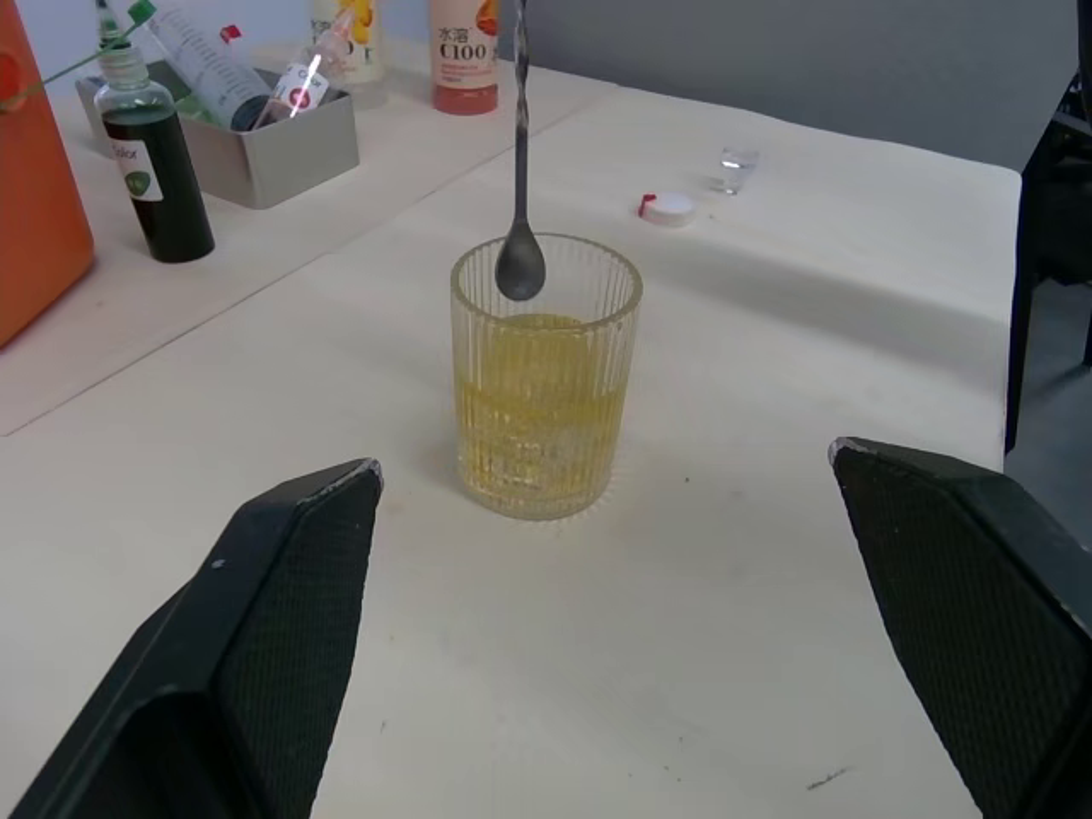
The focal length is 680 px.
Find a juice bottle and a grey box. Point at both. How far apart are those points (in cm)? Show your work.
Juice bottle: pixel (464, 24), depth ≈ 58.1 cm
Grey box: pixel (256, 169), depth ≈ 45.1 cm
Difference in the image plane ≈ 21.2 cm
Depth difference = 58.1 - 45.1 = 13.0 cm
Total distance = √(difference in the image plane² + depth difference²) = √(21.2² + 13.0²) = 24.9 cm
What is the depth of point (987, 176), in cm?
57.5
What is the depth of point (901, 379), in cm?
35.8
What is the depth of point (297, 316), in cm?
38.0
